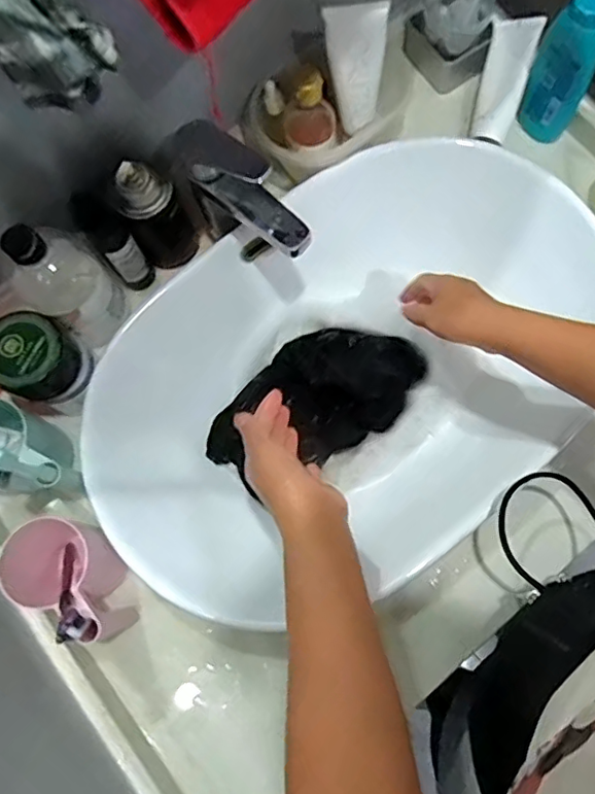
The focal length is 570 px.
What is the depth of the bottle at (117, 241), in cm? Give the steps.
Endpoints: (77, 193), (147, 288)
True size ≈ 11.8 cm
Size in the image = √((147 − 77)² + (288 − 193)²) = 118 px
Distance from the camera = focal length × true size / size in the image = 570 × 11.8 / 118 = 57.0 cm
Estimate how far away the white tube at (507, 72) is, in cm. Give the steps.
Endpoints: (520, 18), (481, 140)
True size ≈ 14.7 cm
Size in the image = √((520 − 481)² + (140 − 18)²) = 128 px
Distance from the camera = focal length × true size / size in the image = 570 × 14.7 / 128 = 65.5 cm
